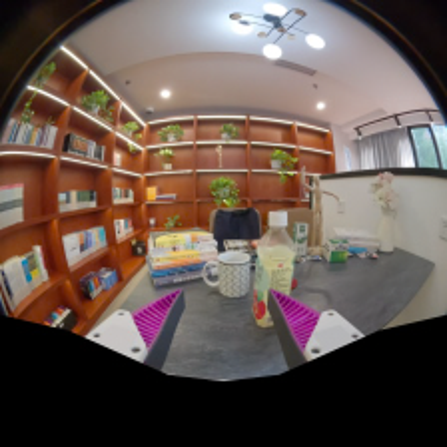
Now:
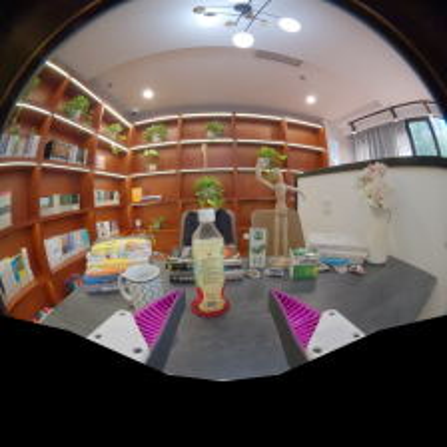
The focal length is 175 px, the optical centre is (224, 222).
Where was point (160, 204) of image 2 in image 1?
[175, 203]
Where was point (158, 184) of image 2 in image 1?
[173, 183]
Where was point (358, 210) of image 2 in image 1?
[368, 210]
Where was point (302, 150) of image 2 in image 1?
[311, 153]
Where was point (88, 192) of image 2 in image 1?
[106, 189]
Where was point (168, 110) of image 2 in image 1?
[183, 111]
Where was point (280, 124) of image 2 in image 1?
[291, 128]
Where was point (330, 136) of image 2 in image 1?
[338, 141]
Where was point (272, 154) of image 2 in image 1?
[284, 157]
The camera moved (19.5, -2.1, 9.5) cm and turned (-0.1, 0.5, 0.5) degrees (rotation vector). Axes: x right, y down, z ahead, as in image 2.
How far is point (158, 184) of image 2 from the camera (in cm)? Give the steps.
Same point in image 1: (173, 183)
Lens distortion: too large to triangulate
Estimated depth ≈ 257.3 cm
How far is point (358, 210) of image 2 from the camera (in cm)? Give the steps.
Same point in image 1: (368, 210)
Lens distortion: too large to triangulate
Estimated depth ≈ 74.3 cm
